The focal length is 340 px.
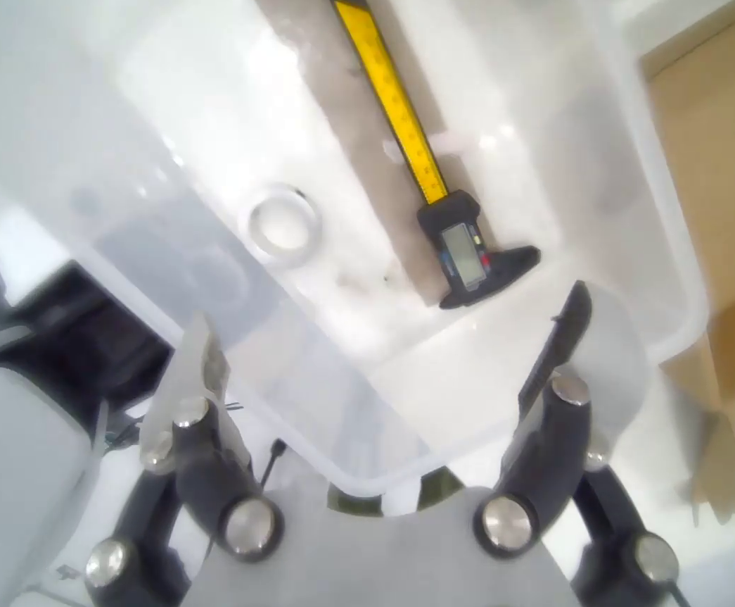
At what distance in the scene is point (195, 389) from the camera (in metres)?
0.093

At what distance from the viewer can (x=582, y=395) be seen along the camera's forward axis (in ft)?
0.246

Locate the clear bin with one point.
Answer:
(641,148)

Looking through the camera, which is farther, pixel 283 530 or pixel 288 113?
pixel 288 113

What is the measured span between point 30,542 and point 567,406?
444 millimetres

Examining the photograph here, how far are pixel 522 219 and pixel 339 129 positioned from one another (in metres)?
0.126

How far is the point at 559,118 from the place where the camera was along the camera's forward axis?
7.18 inches

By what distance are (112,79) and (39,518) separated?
0.378m

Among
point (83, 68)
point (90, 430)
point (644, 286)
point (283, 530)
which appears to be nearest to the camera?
point (283, 530)

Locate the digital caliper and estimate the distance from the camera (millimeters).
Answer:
(396, 114), 178 millimeters

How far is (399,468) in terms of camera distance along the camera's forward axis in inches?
7.34

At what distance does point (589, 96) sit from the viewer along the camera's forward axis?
0.176 metres

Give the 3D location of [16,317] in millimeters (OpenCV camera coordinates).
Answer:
(-690, 27, 655)

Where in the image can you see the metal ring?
[269,247]

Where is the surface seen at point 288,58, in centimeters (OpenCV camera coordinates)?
(-4.3, -13.1, 17.6)

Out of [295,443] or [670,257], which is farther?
[295,443]

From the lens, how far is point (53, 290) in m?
0.662

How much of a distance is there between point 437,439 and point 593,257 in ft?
0.652

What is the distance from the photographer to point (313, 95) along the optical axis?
18.4cm

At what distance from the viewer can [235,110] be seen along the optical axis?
189 millimetres
